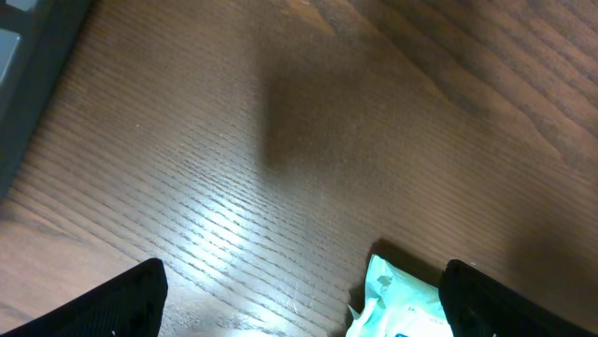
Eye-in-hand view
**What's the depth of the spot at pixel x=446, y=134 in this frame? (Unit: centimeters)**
roughly 18.6 centimeters

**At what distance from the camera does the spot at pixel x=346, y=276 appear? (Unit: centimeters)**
roughly 19.7 centimeters

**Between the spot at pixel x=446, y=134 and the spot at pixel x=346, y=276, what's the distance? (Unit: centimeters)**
roughly 11.0 centimeters

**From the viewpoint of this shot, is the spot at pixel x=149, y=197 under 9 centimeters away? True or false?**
false

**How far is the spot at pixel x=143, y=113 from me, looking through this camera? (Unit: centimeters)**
roughly 18.2 centimeters

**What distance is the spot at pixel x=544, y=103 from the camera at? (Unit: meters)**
roughly 0.185 meters

